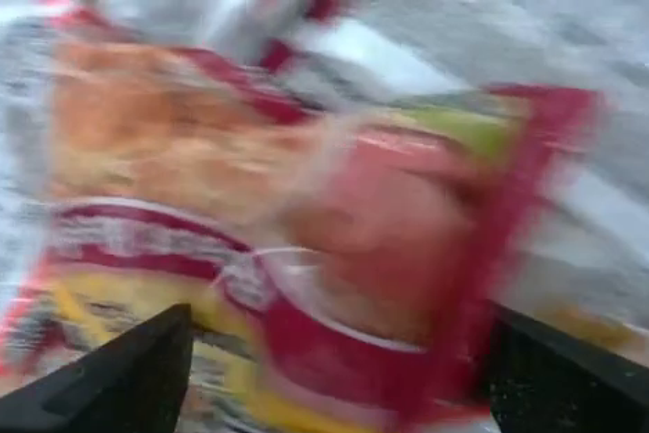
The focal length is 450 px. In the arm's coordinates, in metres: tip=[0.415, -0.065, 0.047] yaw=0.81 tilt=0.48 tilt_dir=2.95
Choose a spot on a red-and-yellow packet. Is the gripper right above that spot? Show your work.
Red-and-yellow packet: at (305, 263)
Where the gripper would land: (330, 324)
Gap right in the image ≈ -0.001 m
Gap up in the image ≈ 0.014 m
Image right, in the arm's axes = (cos(yaw), sin(yaw)) = (cos(0.81), sin(0.81)) = (0.689, 0.724)
Image up, in the arm's axes = (-sin(yaw), cos(yaw)) = (-0.724, 0.689)
Move = gap right × image right + gap up × image up = -0.001 × (0.689, 0.724) + 0.014 × (-0.724, 0.689) = (-0.011, 0.009) m
Goal = tip + move = (0.415, -0.065) + (-0.011, 0.009) = (0.404, -0.056) m
Distance to move = √((-0.011)² + 0.009²) = 0.014 m
Lined up (within 0.02 m)? 0.014 < 0.02, so yes
